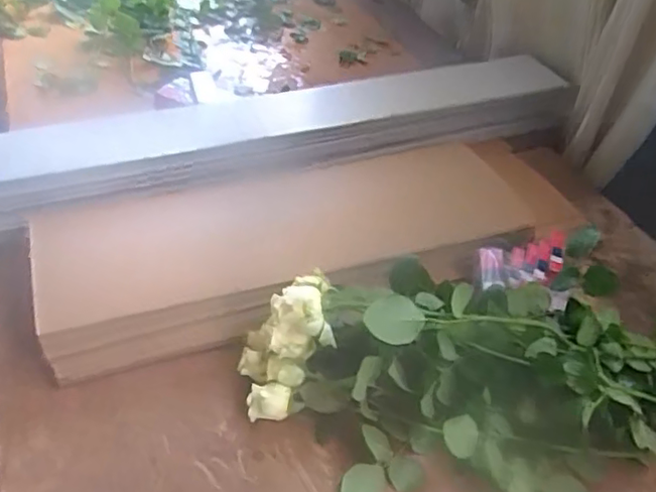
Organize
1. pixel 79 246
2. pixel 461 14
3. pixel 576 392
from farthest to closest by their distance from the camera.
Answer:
pixel 461 14 → pixel 79 246 → pixel 576 392

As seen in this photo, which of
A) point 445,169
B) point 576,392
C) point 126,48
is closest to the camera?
point 576,392

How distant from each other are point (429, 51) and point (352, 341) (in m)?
0.81

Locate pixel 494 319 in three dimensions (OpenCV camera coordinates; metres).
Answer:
(0.178, 0.078, 0.666)

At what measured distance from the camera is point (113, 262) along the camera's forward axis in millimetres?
821

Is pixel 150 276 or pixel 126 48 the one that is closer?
pixel 150 276

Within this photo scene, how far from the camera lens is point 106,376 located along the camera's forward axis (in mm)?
686

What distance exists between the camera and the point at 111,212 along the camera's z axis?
2.790 feet

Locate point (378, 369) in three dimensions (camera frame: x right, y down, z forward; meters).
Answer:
(0.052, 0.128, 0.644)

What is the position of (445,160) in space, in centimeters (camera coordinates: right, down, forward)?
(18.0, -13.0, 95.2)

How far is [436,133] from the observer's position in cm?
104.3

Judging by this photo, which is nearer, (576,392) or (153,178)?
(576,392)

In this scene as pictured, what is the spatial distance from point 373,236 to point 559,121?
1.603 feet

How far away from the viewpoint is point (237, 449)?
64.0 centimetres

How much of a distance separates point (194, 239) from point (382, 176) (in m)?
0.28

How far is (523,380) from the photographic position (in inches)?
26.18

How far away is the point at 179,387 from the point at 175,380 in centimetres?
1.0

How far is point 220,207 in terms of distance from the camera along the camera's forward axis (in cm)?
87.8

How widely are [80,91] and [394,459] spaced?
0.85m

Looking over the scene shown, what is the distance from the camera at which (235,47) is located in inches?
49.95

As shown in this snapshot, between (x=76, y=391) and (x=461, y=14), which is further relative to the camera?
(x=461, y=14)

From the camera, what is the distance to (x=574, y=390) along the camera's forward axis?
65.3 centimetres

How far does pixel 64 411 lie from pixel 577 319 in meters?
0.59
